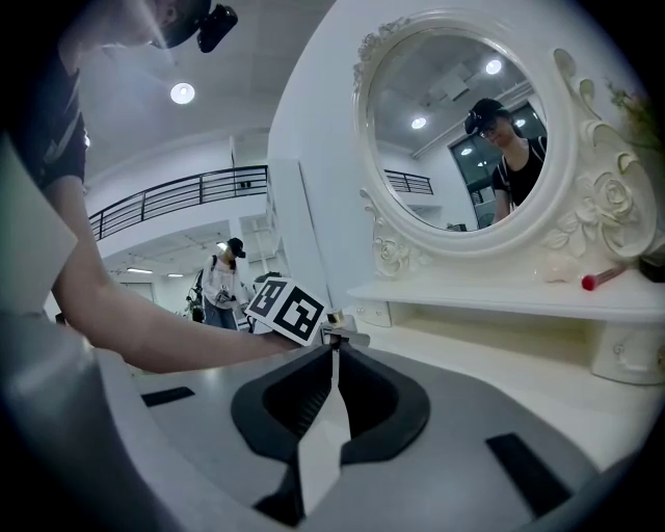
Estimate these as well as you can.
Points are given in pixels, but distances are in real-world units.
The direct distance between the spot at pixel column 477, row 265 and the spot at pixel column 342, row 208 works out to 61.4 centimetres.
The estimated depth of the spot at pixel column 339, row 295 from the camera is 100.2 centimetres.
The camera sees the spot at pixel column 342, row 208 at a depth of 73.5 centimetres.
